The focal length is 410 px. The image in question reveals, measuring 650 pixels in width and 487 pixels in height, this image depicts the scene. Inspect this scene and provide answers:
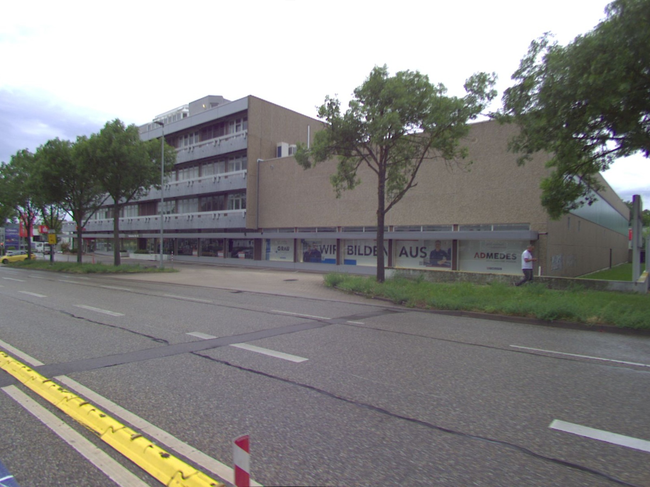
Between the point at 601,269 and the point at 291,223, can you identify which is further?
the point at 601,269

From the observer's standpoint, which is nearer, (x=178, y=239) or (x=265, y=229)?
(x=265, y=229)

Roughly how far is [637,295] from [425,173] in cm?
1916

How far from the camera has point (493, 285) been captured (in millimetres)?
13971

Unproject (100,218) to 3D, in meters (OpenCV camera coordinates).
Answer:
(-36.85, -3.99, 63.88)

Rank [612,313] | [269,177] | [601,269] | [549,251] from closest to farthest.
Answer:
[612,313], [549,251], [269,177], [601,269]

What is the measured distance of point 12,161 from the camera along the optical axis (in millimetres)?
35183

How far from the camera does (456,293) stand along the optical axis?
504 inches

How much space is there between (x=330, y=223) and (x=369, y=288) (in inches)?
822

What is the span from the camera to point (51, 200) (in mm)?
33604

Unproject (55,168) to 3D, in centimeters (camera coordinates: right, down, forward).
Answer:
(-2075, -565, 2961)

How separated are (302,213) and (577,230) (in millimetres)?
22321

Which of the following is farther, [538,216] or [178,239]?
[178,239]

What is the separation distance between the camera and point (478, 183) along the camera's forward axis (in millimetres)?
27389

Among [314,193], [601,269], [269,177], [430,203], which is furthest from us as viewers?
[601,269]

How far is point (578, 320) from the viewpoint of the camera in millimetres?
9562

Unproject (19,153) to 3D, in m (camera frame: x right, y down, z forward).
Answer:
(-28.28, -8.14, 35.38)

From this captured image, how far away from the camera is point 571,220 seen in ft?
104

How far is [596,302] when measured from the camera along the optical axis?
9998 mm

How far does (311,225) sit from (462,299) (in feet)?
81.9

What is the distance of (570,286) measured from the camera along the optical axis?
15242 millimetres

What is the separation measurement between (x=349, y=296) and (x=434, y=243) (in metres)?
17.2

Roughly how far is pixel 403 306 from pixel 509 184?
17.4m
